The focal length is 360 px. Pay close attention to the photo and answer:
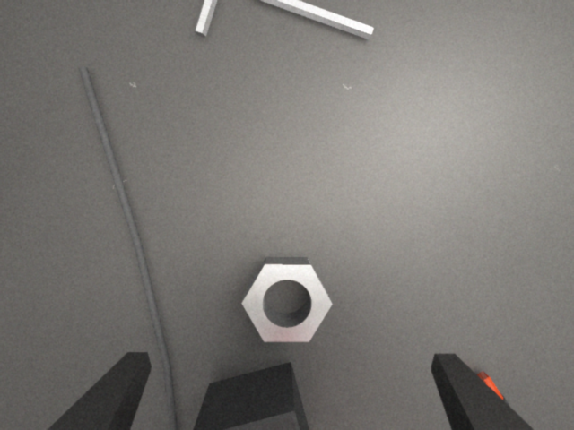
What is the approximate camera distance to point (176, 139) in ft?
0.617

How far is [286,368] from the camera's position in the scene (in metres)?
0.191

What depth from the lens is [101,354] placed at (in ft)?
0.642

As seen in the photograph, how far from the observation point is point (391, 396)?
20.2 cm

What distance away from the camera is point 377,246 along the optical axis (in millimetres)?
195

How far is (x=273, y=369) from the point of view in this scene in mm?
194

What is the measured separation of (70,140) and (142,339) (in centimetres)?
11.3

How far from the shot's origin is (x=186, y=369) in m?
0.198

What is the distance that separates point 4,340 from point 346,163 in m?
0.208

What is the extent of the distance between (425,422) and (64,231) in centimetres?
22.6

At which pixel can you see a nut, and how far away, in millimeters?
[290, 322], 183 millimeters

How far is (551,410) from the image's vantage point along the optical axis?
20.5cm

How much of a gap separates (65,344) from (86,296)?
3.0 cm

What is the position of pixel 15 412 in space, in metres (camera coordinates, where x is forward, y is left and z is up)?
(0.197, 0.149, -0.109)

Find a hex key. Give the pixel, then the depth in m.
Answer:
(293, 8), 0.180 m

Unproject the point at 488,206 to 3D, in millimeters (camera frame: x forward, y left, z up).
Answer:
(195, -110, 5)
